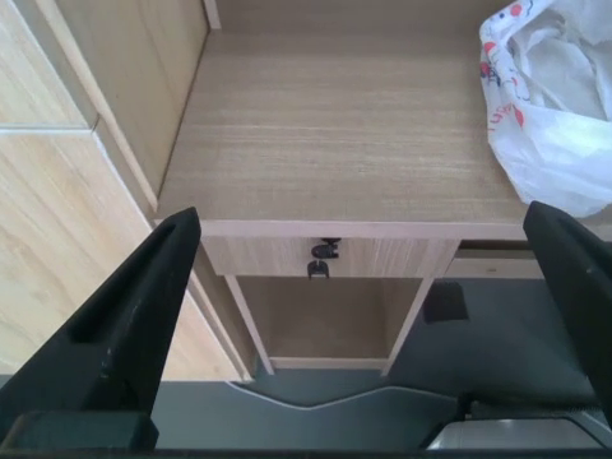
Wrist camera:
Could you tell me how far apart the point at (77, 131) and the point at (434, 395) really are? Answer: Looks like 94.8 centimetres.
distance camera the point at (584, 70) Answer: The point at (584, 70) sits about 52.1 centimetres away.
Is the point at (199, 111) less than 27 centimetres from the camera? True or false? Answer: False
